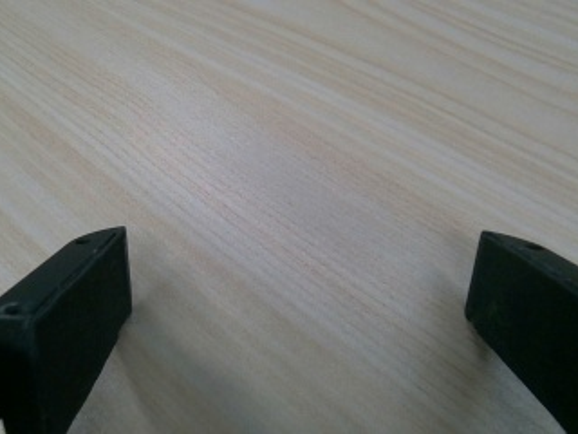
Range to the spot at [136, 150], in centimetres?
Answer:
The depth is 12.3 centimetres.
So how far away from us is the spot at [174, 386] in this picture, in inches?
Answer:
Its depth is about 3.7 inches.
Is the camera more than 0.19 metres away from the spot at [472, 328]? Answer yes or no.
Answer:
No.
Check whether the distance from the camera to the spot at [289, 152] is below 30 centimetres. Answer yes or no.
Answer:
Yes.
